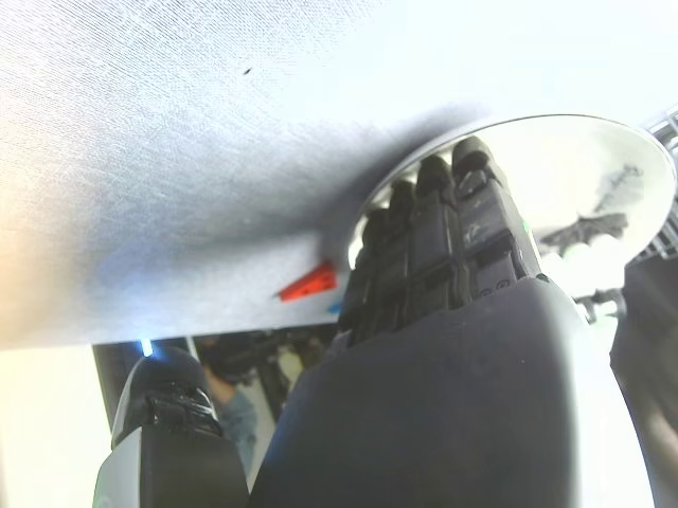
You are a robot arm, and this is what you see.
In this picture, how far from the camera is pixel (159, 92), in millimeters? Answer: 91 millimeters
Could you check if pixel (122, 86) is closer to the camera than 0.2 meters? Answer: yes
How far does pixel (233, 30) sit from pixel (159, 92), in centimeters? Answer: 2.6 centimeters
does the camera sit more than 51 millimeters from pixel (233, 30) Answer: yes
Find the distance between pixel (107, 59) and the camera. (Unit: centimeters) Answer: 7.8 centimeters
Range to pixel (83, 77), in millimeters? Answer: 79 millimeters
